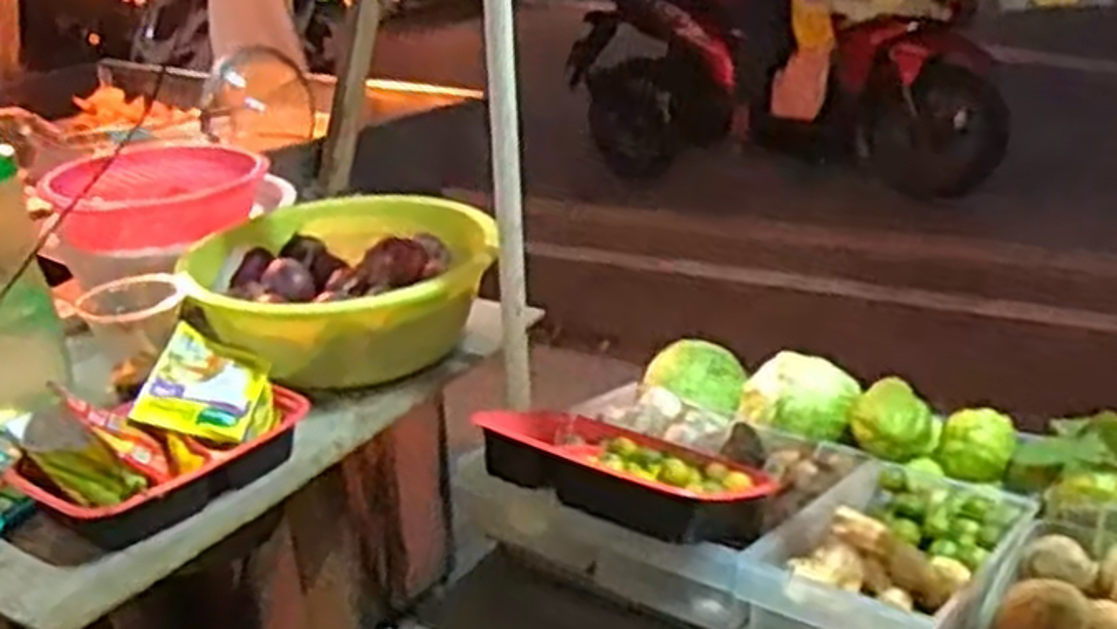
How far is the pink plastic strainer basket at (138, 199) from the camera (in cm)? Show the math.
Edges: (39, 192), (267, 169)
Physical span ≈ 25.9 cm
Span in the image = √((267 − 39)² + (192 − 169)²) = 229 px
Focal length ≈ 1140 px
Distance from the camera = focal length × physical span / span in the image = 1140 × 25.9 / 229 = 128.9 cm
